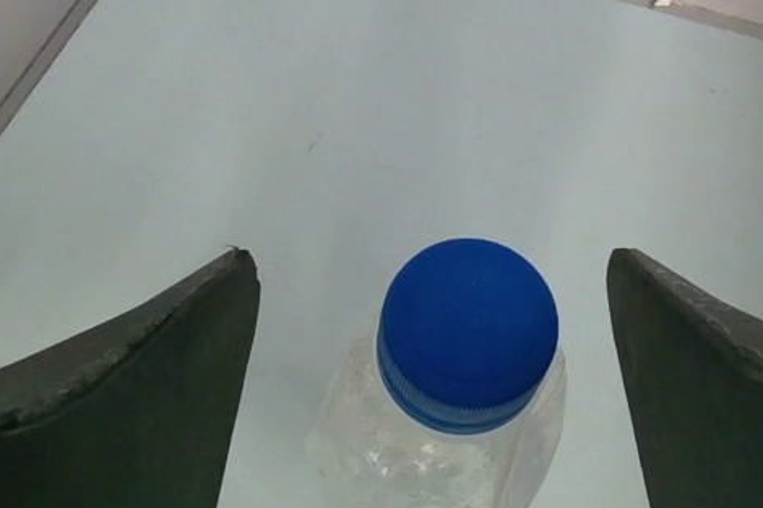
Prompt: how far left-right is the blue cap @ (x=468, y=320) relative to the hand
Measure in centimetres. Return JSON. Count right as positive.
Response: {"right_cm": 0.7}

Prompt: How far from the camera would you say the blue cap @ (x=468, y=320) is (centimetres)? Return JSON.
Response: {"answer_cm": 11.4}

